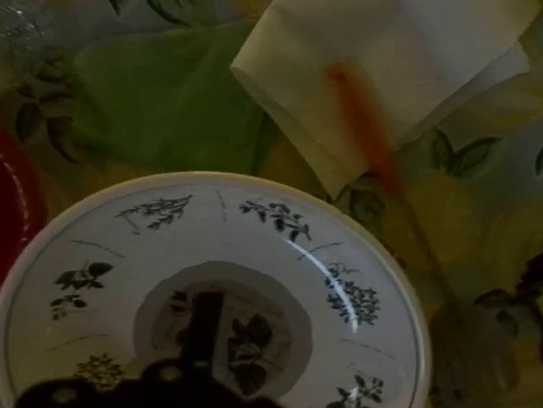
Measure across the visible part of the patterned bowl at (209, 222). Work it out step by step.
Physical size ~ 29.1 cm
Opposite edges: (6, 280), (425, 324)
Apparent size = sqrt((425 - 6)**2 + (324 - 280)**2) = 421 px
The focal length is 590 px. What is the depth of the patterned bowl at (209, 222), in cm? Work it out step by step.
Depth = focal length * physical size / apparent size = 590 * 29.1 / 421 = 40.8 cm
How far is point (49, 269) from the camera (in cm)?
42.2
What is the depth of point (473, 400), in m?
0.53
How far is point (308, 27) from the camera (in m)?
0.40
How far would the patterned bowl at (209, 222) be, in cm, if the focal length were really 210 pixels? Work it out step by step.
Depth = focal length * physical size / apparent size = 210 * 29.1 / 421 = 14.5 cm
